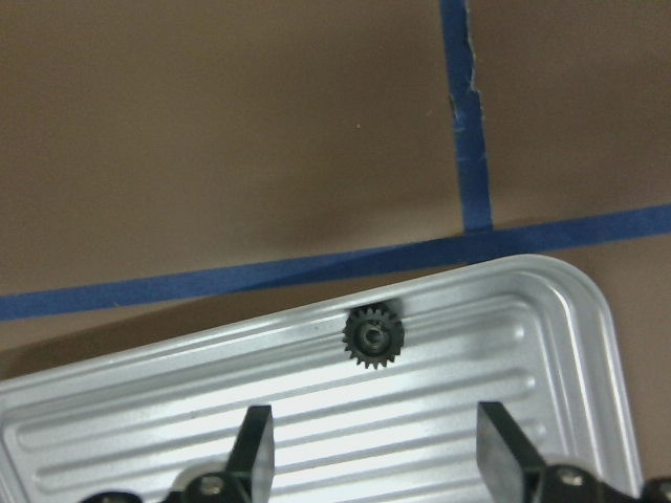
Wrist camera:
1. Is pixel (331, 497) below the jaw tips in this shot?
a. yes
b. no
a
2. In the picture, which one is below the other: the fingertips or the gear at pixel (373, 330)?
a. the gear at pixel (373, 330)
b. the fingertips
b
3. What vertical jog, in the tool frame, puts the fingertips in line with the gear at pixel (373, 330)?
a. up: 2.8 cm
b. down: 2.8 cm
a
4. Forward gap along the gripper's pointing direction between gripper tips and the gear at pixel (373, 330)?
1.5 cm.
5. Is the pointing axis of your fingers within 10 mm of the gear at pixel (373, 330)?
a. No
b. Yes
a
